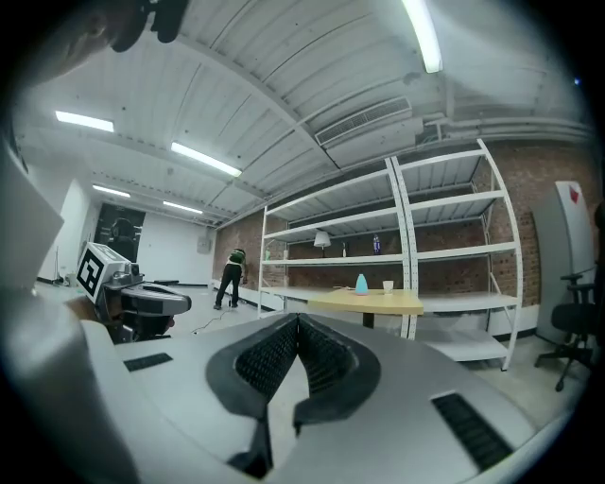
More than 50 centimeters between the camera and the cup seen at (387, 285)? yes
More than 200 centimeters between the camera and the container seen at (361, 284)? no
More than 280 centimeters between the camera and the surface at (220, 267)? yes
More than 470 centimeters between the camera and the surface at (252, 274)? no
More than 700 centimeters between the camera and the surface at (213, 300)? no
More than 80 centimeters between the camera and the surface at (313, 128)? yes
